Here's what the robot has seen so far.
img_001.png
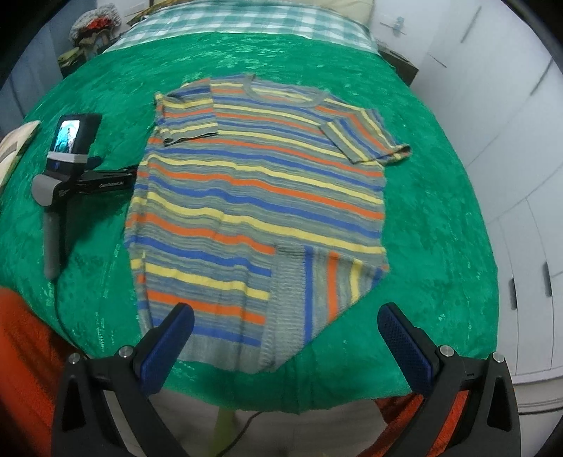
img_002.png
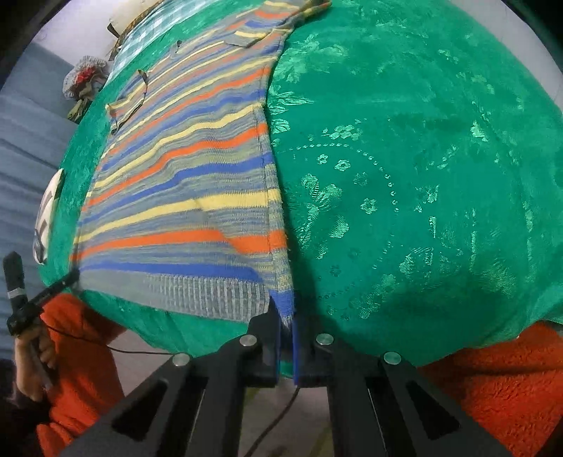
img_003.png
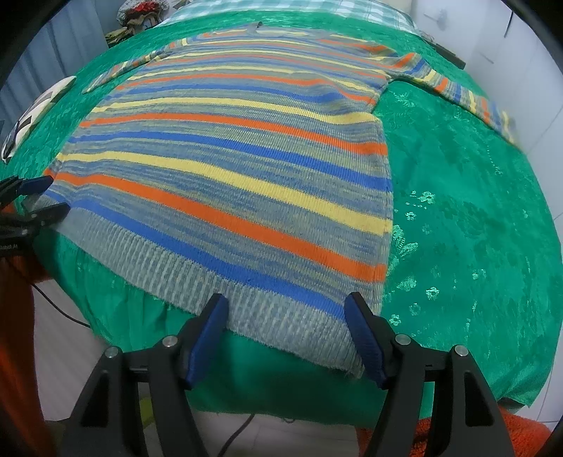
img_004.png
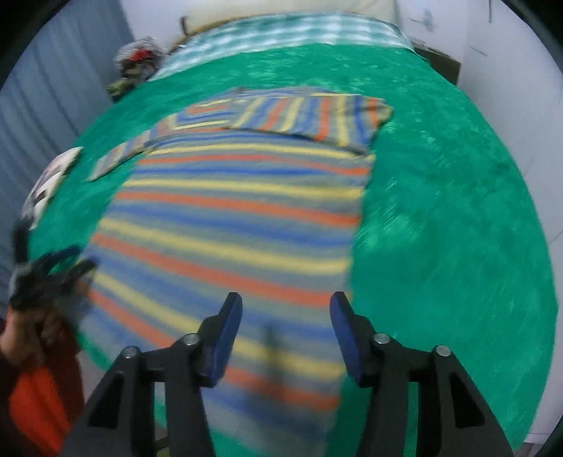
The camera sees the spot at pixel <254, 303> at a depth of 0.178 metres.
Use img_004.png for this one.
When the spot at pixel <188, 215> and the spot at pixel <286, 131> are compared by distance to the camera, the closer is the spot at pixel <188, 215>.
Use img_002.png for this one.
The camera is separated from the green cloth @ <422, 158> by 0.099 metres.
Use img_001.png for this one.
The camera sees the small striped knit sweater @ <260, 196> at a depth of 0.253 metres.
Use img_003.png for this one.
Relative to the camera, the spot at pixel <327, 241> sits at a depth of 0.113 metres.
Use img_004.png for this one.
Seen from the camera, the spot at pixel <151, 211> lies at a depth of 0.252 metres.
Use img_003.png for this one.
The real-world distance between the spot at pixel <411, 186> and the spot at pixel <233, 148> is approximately 0.127 metres.
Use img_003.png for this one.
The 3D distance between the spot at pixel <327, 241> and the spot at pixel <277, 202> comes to 0.036 metres.
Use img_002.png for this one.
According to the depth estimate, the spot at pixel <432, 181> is 0.094 metres from the camera.
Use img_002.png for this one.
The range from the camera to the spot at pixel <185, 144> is 0.169 metres.
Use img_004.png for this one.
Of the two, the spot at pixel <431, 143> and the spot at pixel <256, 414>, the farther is the spot at pixel <431, 143>.
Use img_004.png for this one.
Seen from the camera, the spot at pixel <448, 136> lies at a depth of 0.237 metres.
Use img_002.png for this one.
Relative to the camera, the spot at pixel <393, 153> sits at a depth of 0.107 metres.
